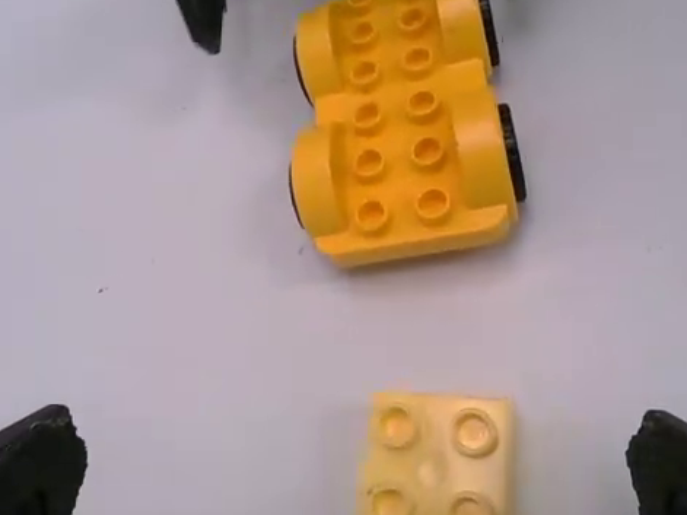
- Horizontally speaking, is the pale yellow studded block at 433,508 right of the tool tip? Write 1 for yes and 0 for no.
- 1
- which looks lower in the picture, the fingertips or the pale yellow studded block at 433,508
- the pale yellow studded block at 433,508
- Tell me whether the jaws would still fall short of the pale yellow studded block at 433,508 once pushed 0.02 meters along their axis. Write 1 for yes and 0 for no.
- 0
